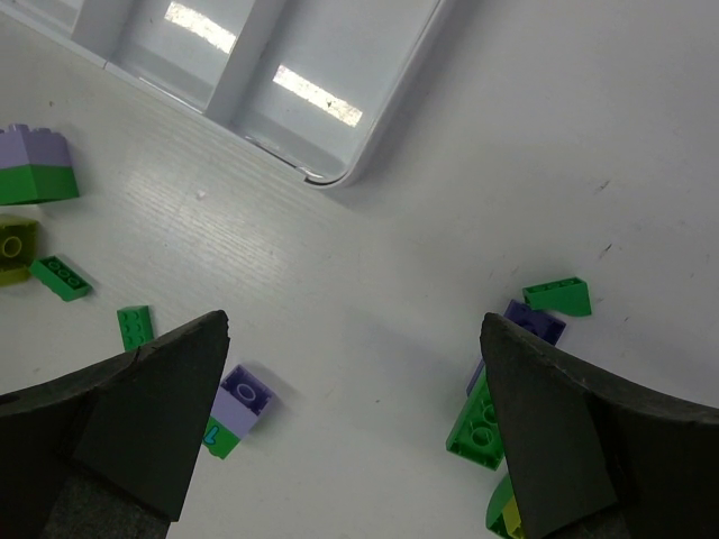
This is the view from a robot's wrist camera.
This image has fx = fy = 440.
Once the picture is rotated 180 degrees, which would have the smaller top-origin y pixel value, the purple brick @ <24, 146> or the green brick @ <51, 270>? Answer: the green brick
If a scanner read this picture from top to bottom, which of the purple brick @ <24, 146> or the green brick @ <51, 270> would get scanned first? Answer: the purple brick
